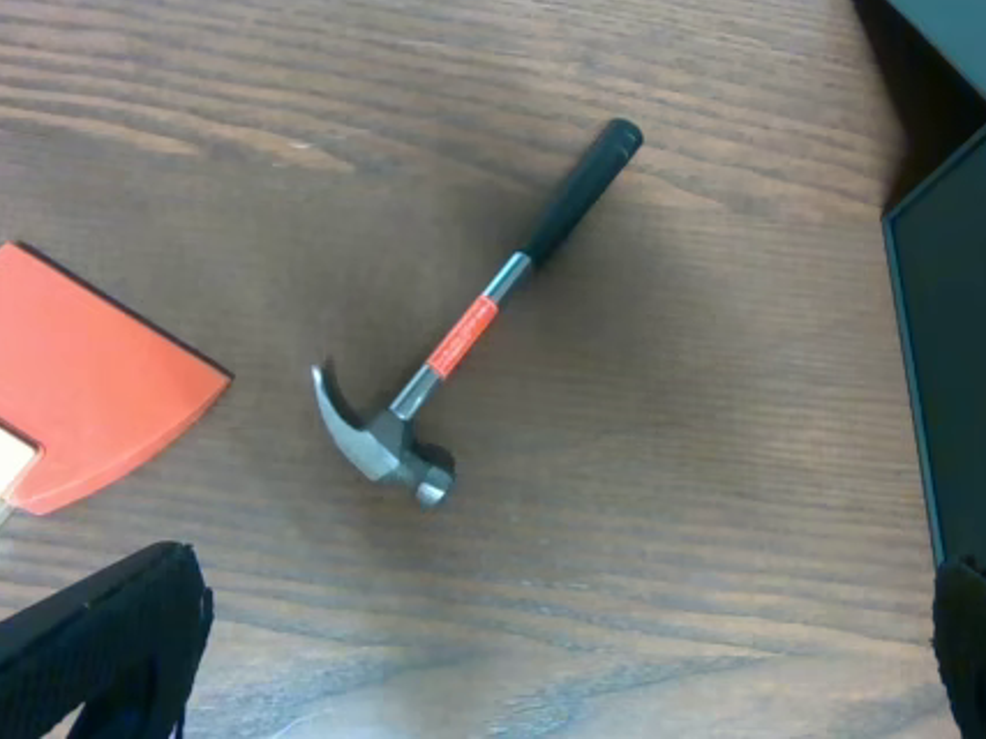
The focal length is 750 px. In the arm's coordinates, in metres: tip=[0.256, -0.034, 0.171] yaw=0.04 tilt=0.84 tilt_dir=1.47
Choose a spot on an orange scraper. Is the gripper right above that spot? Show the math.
Orange scraper: pixel (56, 391)
Where the gripper would land: (485, 605)
Offset right in the picture ≈ -0.152 m
Offset up in the picture ≈ 0.065 m
Picture right, in the arm's axes = (cos(yaw), sin(yaw)) = (cos(0.04), sin(0.04)) = (0.999, 0.040)
Picture up, in the arm's axes = (-sin(yaw), cos(yaw)) = (-0.040, 0.999)
Move = offset right * picture right + offset up * picture up = -0.152 * (0.999, 0.040) + 0.065 * (-0.040, 0.999) = (-0.154, 0.059) m
Goal = tip + move = (0.256, -0.034) + (-0.154, 0.059) = (0.102, 0.025) m
Distance to move = sqrt((-0.154)^2 + 0.059^2) = 0.165 m
Lined up (within 0.02 m)? 0.165 >= 0.02, so no
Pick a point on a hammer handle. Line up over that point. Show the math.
Hammer handle: pixel (622, 139)
Where the gripper would land: (485, 605)
Offset right in the picture ≈ 0.049 m
Offset up in the picture ≈ 0.191 m
Picture right, in the arm's axes = (cos(yaw), sin(yaw)) = (cos(0.04), sin(0.04)) = (0.999, 0.040)
Picture up, in the arm's axes = (-sin(yaw), cos(yaw)) = (-0.040, 0.999)
Move = offset right * picture right + offset up * picture up = 0.049 * (0.999, 0.040) + 0.191 * (-0.040, 0.999) = (0.041, 0.193) m
Goal = tip + move = (0.256, -0.034) + (0.041, 0.193) = (0.297, 0.159) m
Distance to move = sqrt(0.041^2 + 0.193^2) = 0.197 m
Already lined up (within 0.02 m)? 0.197 >= 0.02, so no
